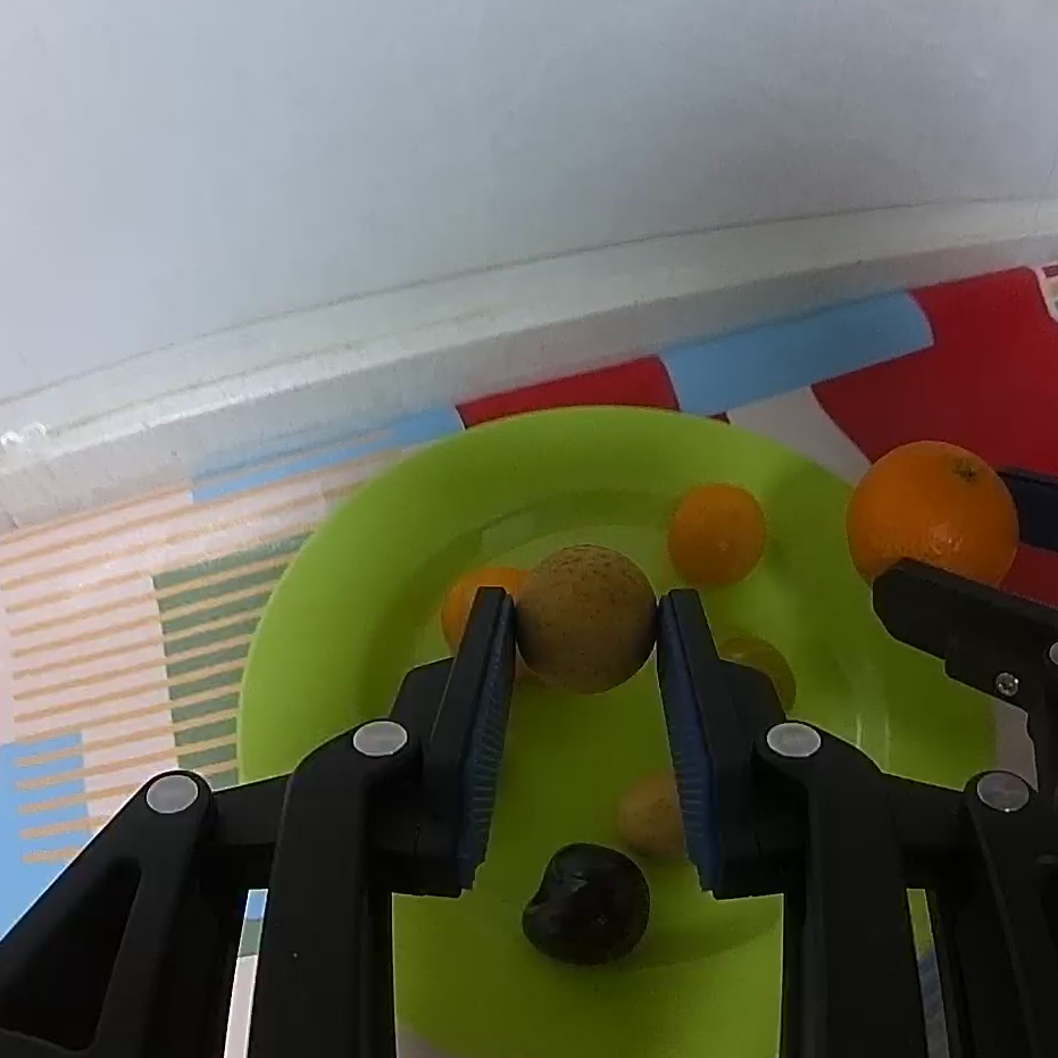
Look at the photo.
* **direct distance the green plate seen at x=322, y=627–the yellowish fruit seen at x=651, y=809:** 10.6 centimeters
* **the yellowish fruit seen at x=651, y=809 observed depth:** 14.9 centimeters
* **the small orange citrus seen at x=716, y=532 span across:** 3.1 centimeters
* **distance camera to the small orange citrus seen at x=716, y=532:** 20.8 centimeters
